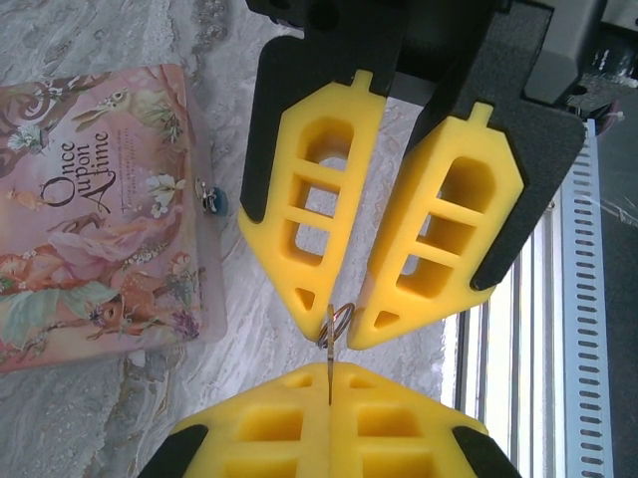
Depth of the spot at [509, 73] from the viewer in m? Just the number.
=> 0.073
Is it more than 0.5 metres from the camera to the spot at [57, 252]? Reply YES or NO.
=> NO
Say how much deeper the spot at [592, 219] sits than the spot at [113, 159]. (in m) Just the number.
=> 0.075
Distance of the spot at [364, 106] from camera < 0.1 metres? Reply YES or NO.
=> YES
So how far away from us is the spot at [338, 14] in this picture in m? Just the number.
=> 0.077
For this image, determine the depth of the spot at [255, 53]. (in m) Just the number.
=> 0.451
